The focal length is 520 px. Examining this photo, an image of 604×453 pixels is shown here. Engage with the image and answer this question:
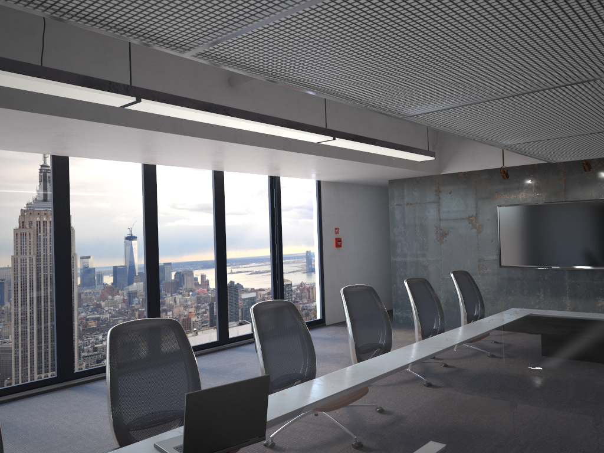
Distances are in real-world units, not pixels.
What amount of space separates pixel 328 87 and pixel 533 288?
6320 millimetres

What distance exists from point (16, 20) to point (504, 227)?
6746 mm

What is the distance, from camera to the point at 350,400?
8.60ft

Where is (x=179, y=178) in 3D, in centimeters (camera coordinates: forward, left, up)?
(711, 166, 65)

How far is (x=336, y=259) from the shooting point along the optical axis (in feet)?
31.3

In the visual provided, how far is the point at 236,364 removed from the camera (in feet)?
21.6

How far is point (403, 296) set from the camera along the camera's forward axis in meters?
9.18

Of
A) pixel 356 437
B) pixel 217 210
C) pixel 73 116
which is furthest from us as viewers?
pixel 217 210

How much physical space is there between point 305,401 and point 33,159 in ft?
14.8

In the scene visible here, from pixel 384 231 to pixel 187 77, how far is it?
266 inches

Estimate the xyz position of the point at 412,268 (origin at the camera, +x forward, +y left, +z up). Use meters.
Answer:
(9.06, -1.92, -0.73)

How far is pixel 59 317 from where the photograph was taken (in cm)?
580

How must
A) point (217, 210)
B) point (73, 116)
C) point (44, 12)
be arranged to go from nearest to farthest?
point (44, 12), point (73, 116), point (217, 210)

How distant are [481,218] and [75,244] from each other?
589 cm

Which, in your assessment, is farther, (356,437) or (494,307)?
(494,307)

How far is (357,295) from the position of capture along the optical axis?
4190mm

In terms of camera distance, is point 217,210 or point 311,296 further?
point 311,296

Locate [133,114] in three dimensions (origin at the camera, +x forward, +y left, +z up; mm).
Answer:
(4410, 1425, 947)

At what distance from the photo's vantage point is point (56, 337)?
5767 millimetres

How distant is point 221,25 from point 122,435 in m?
1.93

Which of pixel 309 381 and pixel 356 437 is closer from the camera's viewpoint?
pixel 356 437

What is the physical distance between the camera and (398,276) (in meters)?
9.24

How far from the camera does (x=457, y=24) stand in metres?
1.86
